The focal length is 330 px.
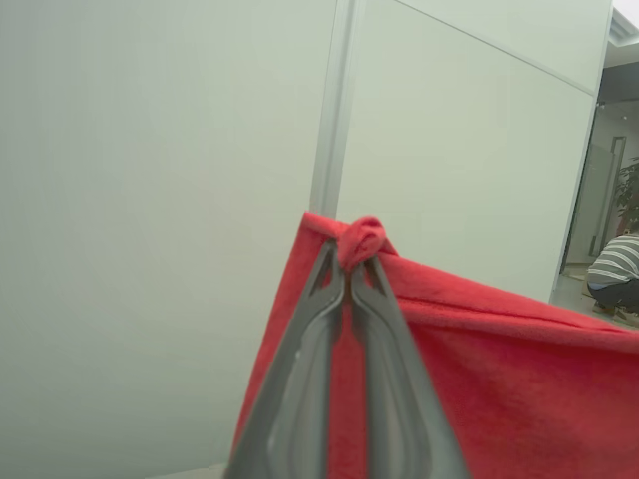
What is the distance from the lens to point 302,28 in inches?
21.47

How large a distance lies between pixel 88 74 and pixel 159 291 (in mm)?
337

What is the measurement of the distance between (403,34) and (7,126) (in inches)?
25.98

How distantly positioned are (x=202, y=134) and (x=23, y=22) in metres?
0.252

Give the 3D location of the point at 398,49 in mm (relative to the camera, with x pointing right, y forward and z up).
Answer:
(153, 611, 370)

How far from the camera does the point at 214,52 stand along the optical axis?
1.655ft

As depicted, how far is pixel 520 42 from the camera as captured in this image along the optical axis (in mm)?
714

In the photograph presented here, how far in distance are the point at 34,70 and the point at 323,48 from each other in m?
0.426

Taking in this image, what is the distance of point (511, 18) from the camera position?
0.688 metres

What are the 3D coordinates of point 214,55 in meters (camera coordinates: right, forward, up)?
(-0.164, 0.506, 0.289)

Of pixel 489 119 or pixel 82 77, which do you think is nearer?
pixel 82 77

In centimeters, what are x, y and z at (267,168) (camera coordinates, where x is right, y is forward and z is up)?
(-8.9, 56.9, 12.3)

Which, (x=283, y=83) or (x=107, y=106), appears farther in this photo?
(x=283, y=83)

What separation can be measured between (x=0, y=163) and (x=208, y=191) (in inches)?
10.68

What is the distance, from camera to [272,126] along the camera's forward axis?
570 mm

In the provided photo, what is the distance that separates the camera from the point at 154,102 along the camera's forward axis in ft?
1.632

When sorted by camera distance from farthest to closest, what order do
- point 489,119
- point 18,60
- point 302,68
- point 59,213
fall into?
1. point 489,119
2. point 302,68
3. point 59,213
4. point 18,60

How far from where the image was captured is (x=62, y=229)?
0.491 m

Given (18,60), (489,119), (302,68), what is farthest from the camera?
(489,119)

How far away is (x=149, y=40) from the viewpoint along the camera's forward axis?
463 millimetres

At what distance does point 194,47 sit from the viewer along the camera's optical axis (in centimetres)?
49.2

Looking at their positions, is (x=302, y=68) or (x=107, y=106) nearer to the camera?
(x=107, y=106)

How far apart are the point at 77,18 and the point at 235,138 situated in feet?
0.834
